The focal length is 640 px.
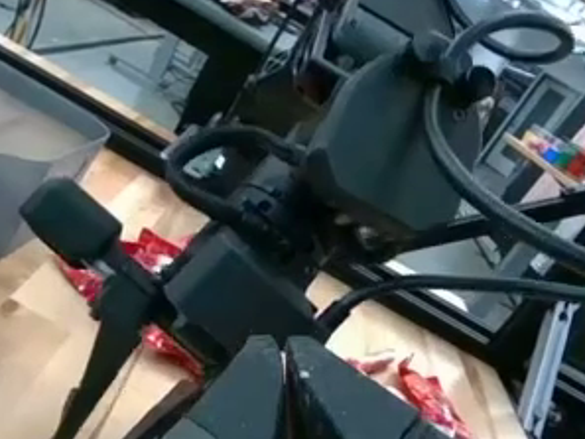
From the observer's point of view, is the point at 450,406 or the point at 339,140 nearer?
the point at 339,140

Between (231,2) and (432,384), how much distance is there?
0.725 m

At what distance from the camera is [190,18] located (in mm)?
1005

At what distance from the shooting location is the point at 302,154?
0.260m

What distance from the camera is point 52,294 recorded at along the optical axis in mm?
398

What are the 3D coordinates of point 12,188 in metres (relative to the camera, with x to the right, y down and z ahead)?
(-0.168, -0.019, 0.368)

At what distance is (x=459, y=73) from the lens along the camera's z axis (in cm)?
24.6

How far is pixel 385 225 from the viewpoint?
0.795ft

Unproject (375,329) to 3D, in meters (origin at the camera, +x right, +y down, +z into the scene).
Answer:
(0.080, 0.110, 0.642)

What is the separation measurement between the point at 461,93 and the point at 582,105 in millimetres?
4228

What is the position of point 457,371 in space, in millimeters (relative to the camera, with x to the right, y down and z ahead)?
(168, 157, 670)

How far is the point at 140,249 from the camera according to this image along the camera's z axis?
0.468 m

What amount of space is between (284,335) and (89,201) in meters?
0.106

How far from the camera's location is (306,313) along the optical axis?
24.2 centimetres

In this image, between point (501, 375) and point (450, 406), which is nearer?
point (450, 406)

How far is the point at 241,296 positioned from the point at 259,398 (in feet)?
0.525

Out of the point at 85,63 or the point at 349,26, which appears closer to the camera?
the point at 349,26

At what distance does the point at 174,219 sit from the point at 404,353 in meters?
0.258

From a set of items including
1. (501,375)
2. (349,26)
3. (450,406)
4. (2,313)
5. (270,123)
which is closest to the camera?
(349,26)

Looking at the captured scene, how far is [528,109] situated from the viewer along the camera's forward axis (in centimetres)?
418.7

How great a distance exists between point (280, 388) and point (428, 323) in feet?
2.176

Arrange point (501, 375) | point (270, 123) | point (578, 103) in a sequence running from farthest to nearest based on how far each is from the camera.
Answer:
point (578, 103)
point (501, 375)
point (270, 123)

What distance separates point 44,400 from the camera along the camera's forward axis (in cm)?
31.6
